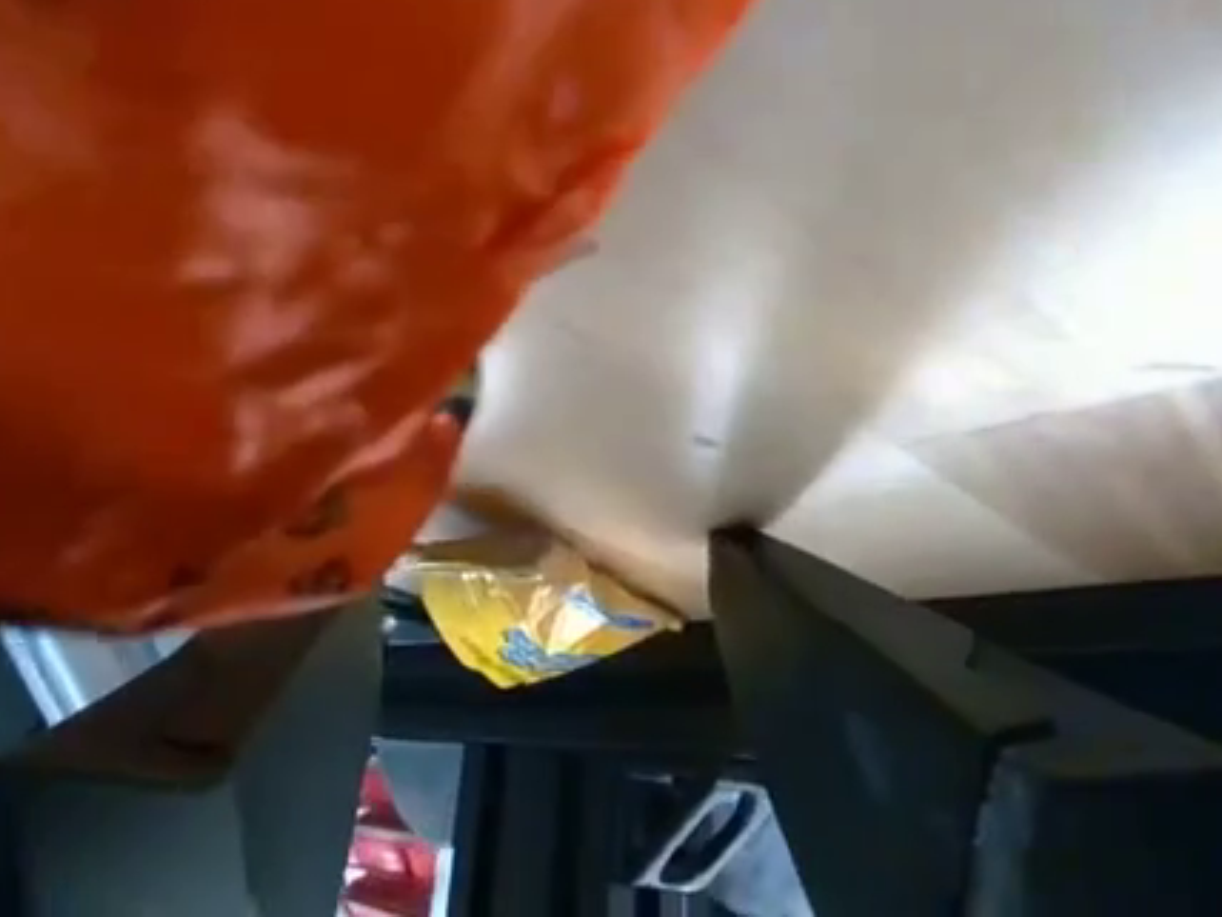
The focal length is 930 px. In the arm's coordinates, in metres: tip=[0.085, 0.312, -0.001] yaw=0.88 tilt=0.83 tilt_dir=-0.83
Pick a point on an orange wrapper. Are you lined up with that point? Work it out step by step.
Orange wrapper: pixel (124, 232)
Where the gripper would land, going straight down: (574, 563)
Error right in the picture: about -0.026 m
Error up in the picture: about 0.074 m
Picture right, in the arm's axes = (cos(yaw), sin(yaw)) = (cos(0.88), sin(0.88)) = (0.637, 0.771)
Picture up, in the arm's axes = (-sin(yaw), cos(yaw)) = (-0.771, 0.637)
Move = error right * picture right + error up * picture up = -0.026 * (0.637, 0.771) + 0.074 * (-0.771, 0.637) = (-0.074, 0.027) m
Target = tip + move = (0.085, 0.312) + (-0.074, 0.027) = (0.011, 0.339) m
Distance to move = sqrt((-0.074)^2 + 0.027^2) = 0.079 m
Lined up (within 0.02 m)? 0.079 >= 0.02, so no
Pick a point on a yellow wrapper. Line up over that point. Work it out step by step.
Yellow wrapper: pixel (535, 618)
Where the gripper would land, going straight down: (574, 563)
Error right in the picture: about -0.004 m
Error up in the picture: about -0.008 m
Picture right, in the arm's axes = (cos(yaw), sin(yaw)) = (cos(0.88), sin(0.88)) = (0.637, 0.771)
Picture up, in the arm's axes = (-sin(yaw), cos(yaw)) = (-0.771, 0.637)
Move = error right * picture right + error up * picture up = -0.004 * (0.637, 0.771) + (-0.008) * (-0.771, 0.637) = (0.004, -0.008) m
Target = tip + move = (0.085, 0.312) + (0.004, -0.008) = (0.089, 0.304) m
Distance to move = sqrt(0.004^2 + (-0.008)^2) = 0.009 m
Lined up before moving (within 0.02 m)? 0.009 < 0.02, so yes
